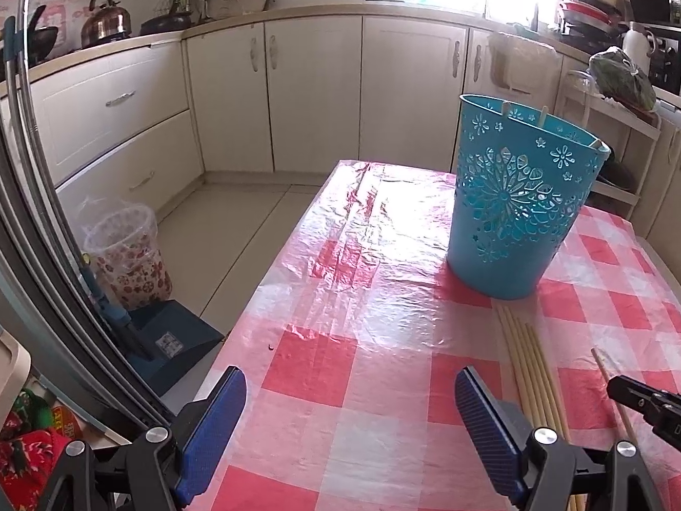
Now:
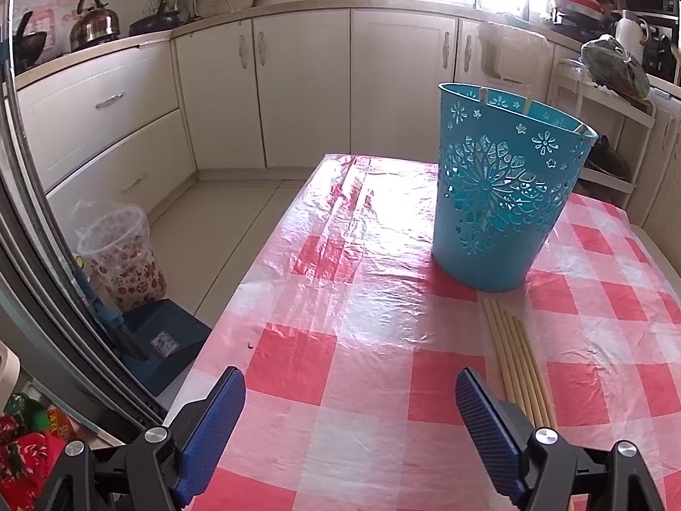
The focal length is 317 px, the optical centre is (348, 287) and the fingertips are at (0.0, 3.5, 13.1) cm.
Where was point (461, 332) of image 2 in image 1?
[477, 337]
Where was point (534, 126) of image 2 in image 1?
[553, 140]
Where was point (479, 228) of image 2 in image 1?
[495, 236]
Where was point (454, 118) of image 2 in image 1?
[475, 130]
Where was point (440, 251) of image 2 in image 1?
[456, 259]
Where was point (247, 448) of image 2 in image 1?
[268, 448]
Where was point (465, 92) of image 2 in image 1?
[483, 103]
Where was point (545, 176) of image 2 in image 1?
[561, 188]
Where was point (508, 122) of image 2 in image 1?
[529, 136]
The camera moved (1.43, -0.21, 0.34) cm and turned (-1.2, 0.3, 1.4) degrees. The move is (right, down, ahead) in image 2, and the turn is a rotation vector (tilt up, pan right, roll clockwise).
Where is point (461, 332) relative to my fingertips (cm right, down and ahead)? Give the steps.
Same point in image 1: (477, 337)
Lens distortion: too large to triangulate
Estimated depth ≈ 23.1 cm
Right of the camera ≈ 8.7 cm
Down from the camera ≈ 3.5 cm
From the fingertips = (right, down, depth) − fingertips = (8.7, 3.5, 23.1) − (0.0, 3.5, 13.1) = (8.7, 0.0, 10.0) cm
Between the fingers? no
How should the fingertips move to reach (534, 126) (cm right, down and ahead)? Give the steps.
Same point in image 1: (553, 140)
Lens distortion: too large to triangulate
Estimated depth ≈ 15.0 cm
Right of the camera ≈ 11.3 cm
Down from the camera ≈ -9.8 cm
From the fingertips = (right, down, depth) − fingertips = (11.3, -9.8, 15.0) − (0.0, 3.5, 13.1) = (11.3, -13.3, 1.9) cm
Between the fingers? no
